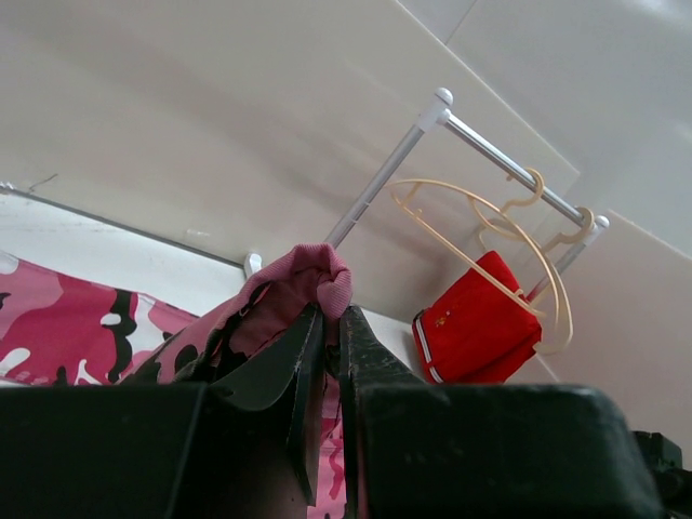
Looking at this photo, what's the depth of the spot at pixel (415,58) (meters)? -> 0.756 m
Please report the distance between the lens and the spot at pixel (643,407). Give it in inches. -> 31.7 in
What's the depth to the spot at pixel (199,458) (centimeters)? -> 3.7 cm
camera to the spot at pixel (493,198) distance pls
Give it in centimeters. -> 99.3 cm
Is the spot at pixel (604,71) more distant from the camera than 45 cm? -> yes
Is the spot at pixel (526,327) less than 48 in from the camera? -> yes
